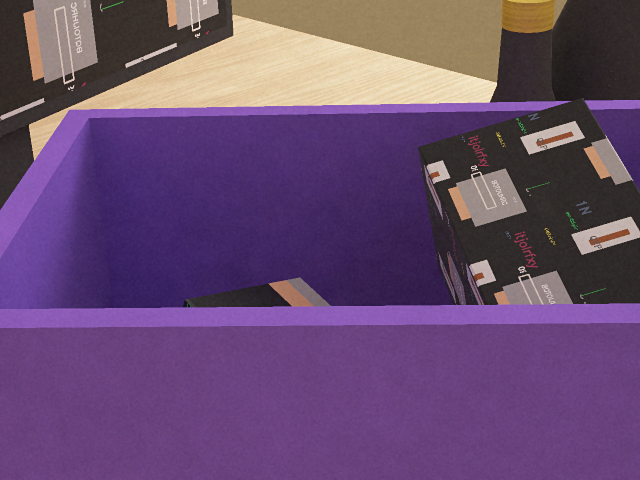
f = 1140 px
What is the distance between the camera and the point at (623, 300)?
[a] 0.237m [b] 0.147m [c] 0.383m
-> c
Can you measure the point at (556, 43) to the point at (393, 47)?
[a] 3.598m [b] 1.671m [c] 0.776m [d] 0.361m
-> a
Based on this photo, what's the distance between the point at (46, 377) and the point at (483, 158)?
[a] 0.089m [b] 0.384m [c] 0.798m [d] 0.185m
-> d
